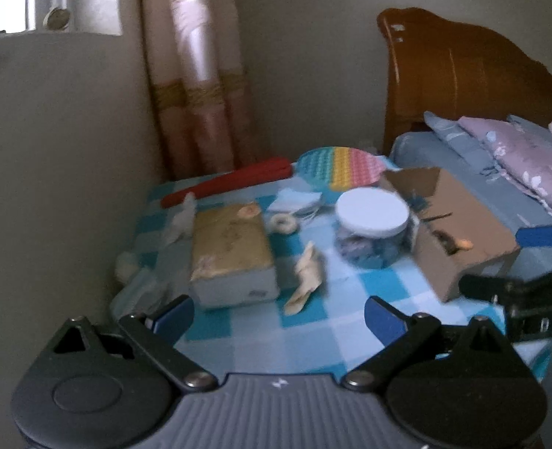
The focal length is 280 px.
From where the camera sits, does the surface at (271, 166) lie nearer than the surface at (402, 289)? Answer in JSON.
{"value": false}
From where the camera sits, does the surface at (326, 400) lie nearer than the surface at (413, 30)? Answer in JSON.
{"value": true}
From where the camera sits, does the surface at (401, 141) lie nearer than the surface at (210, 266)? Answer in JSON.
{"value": false}
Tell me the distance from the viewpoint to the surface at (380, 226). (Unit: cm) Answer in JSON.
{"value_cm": 30.5}
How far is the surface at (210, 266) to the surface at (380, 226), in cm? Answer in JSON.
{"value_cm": 19.8}
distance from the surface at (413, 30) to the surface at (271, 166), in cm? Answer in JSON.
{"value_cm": 103.7}
